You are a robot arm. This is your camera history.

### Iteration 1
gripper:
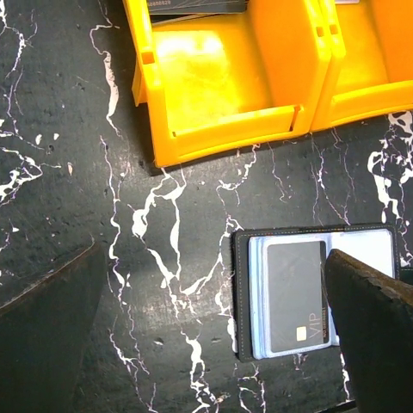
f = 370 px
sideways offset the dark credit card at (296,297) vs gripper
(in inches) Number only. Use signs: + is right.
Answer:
2.6

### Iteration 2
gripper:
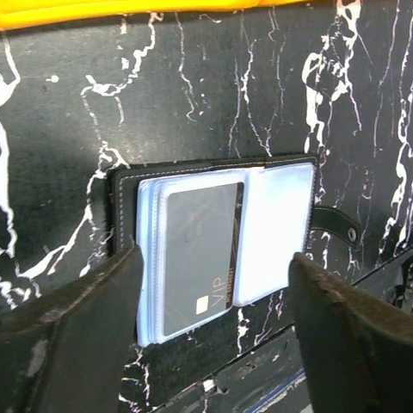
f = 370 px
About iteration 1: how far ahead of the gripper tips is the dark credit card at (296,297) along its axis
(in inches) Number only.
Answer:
2.2
